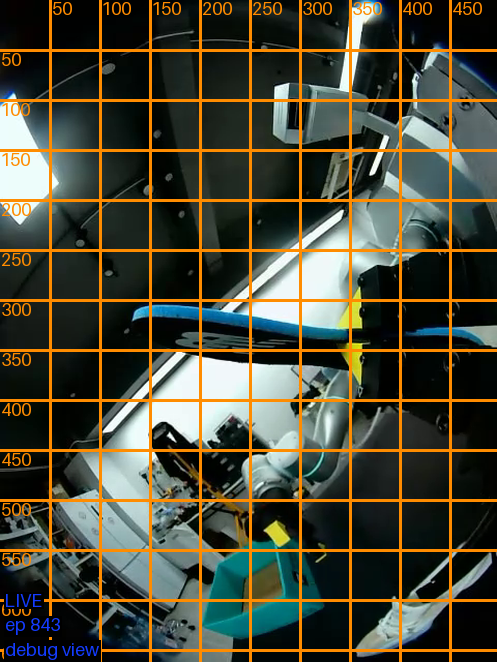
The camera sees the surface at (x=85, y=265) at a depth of 1.69 metres.
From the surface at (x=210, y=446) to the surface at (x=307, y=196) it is 4.85 metres.
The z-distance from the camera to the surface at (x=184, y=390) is 3.14 metres.
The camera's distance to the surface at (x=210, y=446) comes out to 2.55 metres.
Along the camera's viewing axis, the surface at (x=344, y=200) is 3.85 metres out.
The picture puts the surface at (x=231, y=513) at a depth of 2.27 metres.
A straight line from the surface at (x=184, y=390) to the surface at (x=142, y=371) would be 0.71 metres long.
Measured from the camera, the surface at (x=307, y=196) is 3.86 metres away.
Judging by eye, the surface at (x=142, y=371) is 2.89 metres from the camera.
